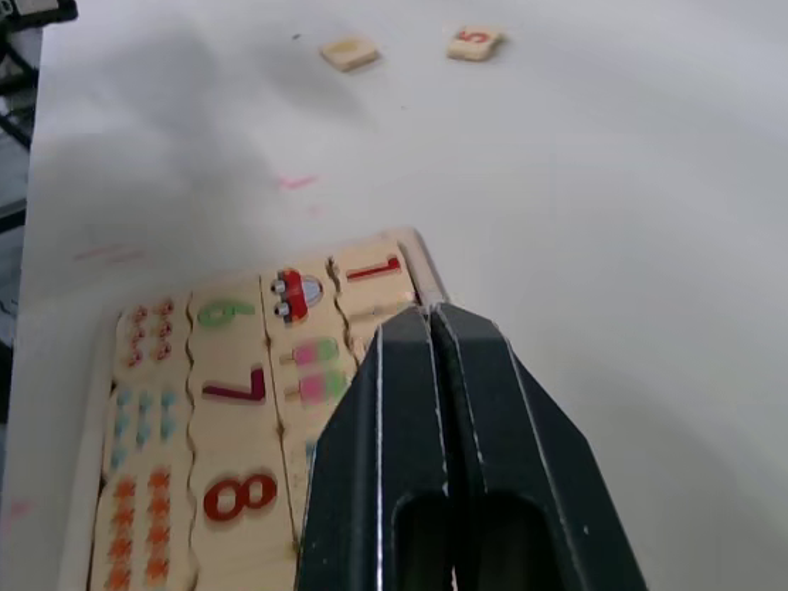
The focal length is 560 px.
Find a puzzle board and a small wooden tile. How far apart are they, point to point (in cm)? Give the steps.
Puzzle board: pixel (234, 369), depth ≈ 18.9 cm
Small wooden tile: pixel (347, 54), depth ≈ 34.5 cm
Gap across the image ≈ 17.6 cm
Depth gap = 34.5 − 18.9 = 15.6 cm
Total distance = √(gap across the image² + depth gap²) = √(17.6² + 15.6²) = 23.5 cm
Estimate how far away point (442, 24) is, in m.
0.367
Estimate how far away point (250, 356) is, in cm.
19.2
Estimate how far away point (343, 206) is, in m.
0.250
